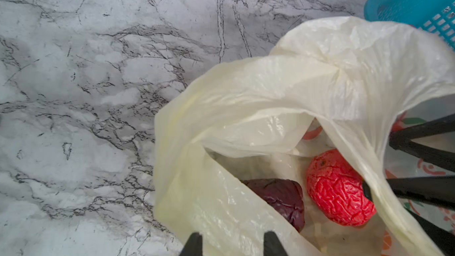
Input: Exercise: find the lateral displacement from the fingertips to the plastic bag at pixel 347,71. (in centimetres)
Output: Close to 8.4 cm to the right.
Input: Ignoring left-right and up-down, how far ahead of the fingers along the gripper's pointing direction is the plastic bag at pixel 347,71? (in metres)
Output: Close to 0.093 m.
